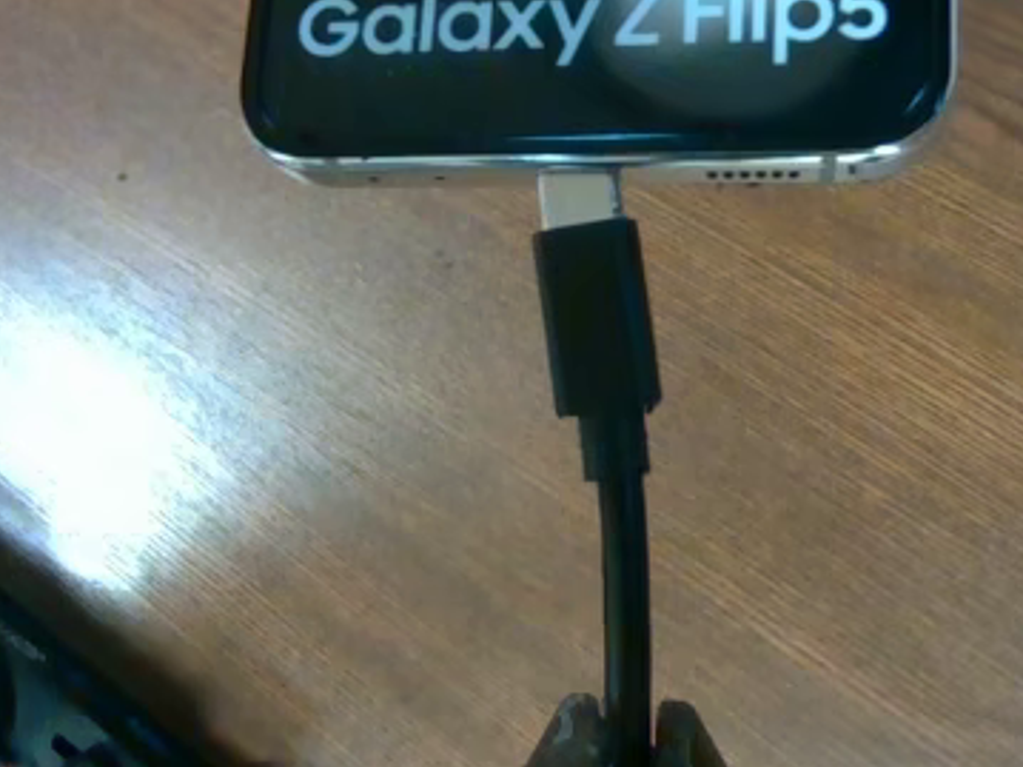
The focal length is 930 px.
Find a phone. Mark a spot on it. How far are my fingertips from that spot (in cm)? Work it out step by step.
Where the fingertips would meet: pixel (640, 746), depth ≈ 9.5 cm
Phone: pixel (671, 35), depth ≈ 8.6 cm
Forward = object depth - fingertip depth = 8.6 - 9.5 = -0.9 cm
Right of the fingertips ≈ 0.3 cm
Down from the fingertips ≈ -7.0 cm
Distance = √(forward² + right² + down²) = √((-0.9)² + 0.3² + (-7.0)²) = 7.1 cm
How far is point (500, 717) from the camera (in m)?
0.314
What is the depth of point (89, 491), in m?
0.357
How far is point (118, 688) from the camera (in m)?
0.347
